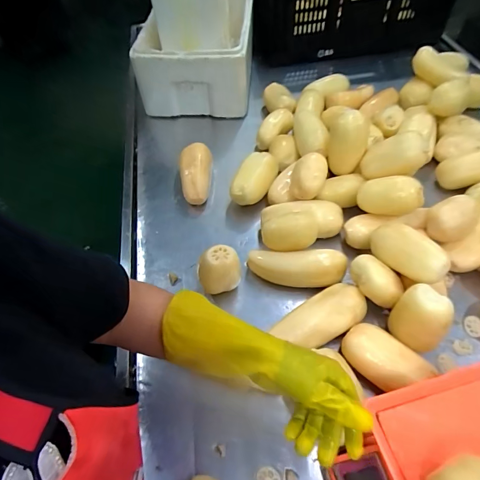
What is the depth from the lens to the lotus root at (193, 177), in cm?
78.3
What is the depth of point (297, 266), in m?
0.604
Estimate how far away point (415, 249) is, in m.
0.561
